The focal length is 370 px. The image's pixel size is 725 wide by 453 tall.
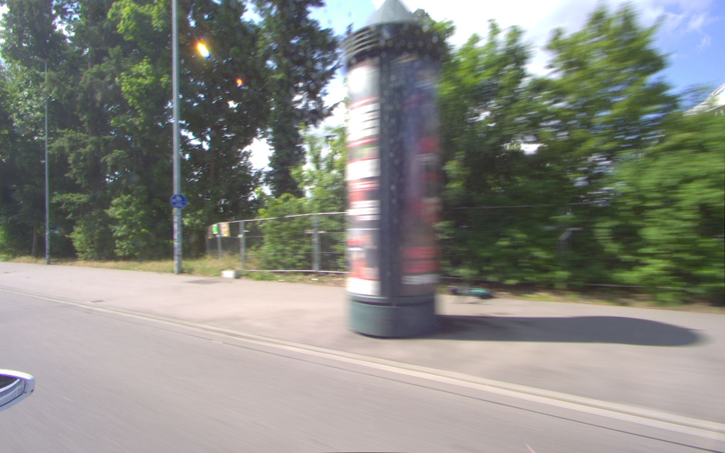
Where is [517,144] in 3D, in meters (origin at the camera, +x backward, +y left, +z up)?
(-10.12, -4.23, 2.34)

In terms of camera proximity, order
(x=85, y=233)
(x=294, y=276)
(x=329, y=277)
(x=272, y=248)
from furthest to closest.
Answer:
(x=85, y=233) > (x=272, y=248) > (x=294, y=276) > (x=329, y=277)

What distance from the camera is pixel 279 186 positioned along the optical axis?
670 inches

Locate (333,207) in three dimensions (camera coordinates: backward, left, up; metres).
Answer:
(-14.01, 1.11, 0.94)

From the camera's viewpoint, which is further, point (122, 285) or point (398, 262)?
point (122, 285)

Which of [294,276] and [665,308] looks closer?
[665,308]

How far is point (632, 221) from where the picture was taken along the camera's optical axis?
25.8 feet

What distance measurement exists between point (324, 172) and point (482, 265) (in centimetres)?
680

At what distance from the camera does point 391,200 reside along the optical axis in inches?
211

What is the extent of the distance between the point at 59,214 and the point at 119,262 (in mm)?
11472

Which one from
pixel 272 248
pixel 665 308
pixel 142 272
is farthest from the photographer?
pixel 142 272

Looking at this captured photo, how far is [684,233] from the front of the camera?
6.88 metres

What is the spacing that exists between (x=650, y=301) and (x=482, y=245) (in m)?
3.51

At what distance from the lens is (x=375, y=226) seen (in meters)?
5.46

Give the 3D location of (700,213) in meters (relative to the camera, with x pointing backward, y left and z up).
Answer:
(-7.32, -6.67, 0.39)

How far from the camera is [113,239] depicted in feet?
73.4

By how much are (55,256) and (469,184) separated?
30.1 meters

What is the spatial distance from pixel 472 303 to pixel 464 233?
7.75ft

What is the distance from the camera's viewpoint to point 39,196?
27.4m

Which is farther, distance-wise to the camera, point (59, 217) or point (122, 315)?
point (59, 217)

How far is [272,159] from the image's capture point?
1715 centimetres

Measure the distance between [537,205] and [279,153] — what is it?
12220 millimetres

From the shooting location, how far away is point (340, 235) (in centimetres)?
1188
